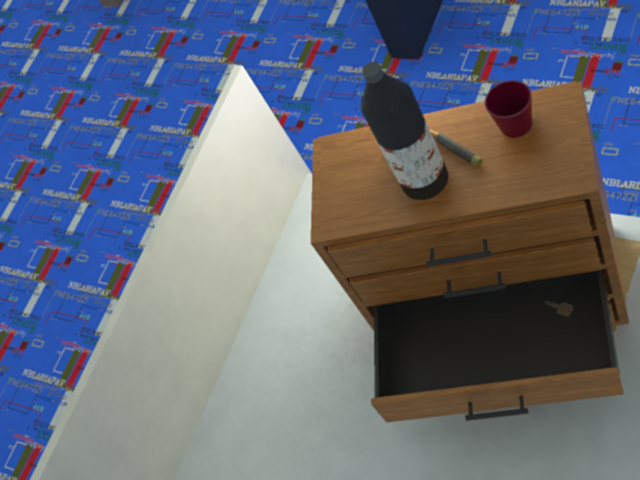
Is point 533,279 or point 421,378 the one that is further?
point 421,378

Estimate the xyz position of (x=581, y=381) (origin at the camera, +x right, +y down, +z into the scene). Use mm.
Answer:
(471, 255, 1751)

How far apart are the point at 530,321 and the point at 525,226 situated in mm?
320

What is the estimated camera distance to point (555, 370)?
1867 millimetres

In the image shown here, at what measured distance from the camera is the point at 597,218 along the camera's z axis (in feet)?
5.513

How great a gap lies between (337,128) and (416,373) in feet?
5.594

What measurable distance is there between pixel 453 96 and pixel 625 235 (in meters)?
1.397

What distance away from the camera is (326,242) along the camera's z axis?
5.787 feet

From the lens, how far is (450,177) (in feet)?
5.680

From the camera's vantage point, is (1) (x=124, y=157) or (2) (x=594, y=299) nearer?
(2) (x=594, y=299)

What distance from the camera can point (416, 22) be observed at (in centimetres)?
348.4

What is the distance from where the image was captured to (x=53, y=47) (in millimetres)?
4379

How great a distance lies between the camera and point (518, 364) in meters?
1.900

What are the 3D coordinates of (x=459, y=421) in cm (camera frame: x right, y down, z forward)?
(29.3, 38.1, 204.0)

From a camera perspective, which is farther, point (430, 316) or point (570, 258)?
point (430, 316)

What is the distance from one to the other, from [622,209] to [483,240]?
1.389 m

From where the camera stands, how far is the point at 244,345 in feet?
7.645
